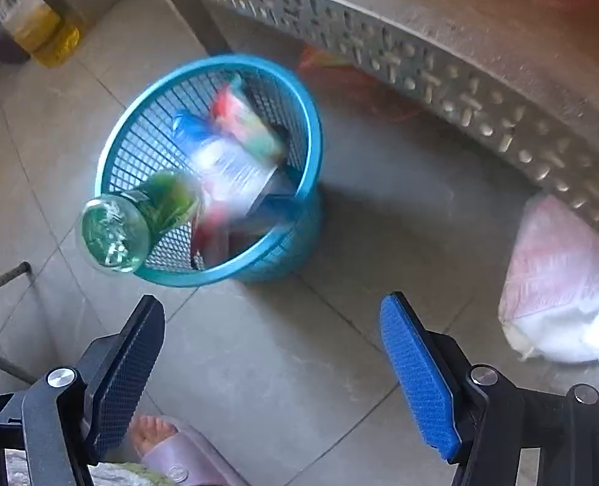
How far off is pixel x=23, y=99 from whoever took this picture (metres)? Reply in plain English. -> Around 0.825 m.
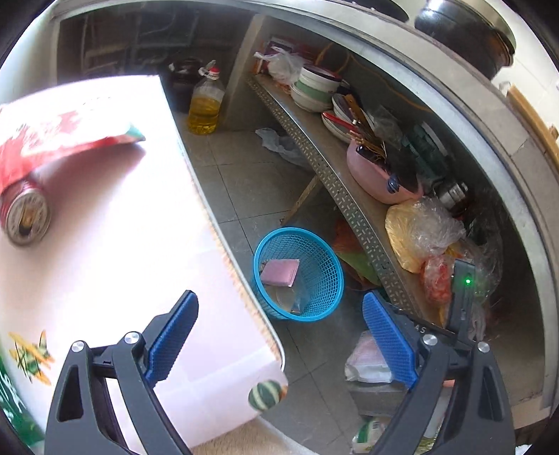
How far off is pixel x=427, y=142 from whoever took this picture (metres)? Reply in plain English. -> Around 0.546 m.
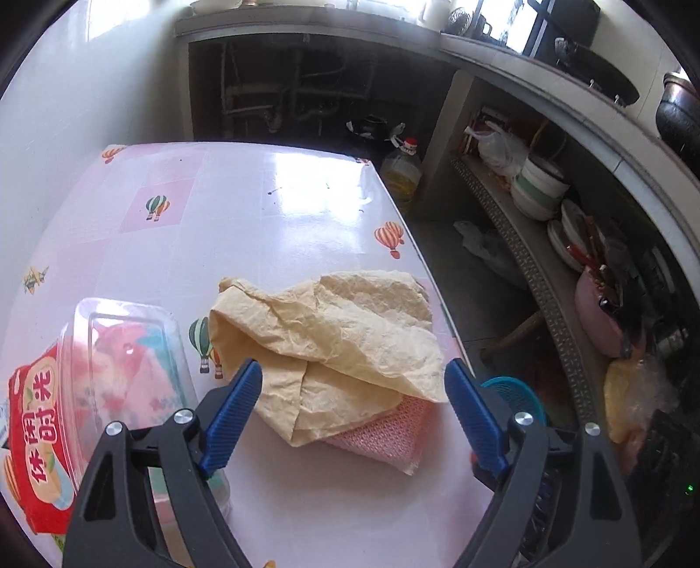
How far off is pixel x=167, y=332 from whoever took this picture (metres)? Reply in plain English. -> Around 0.127 m.
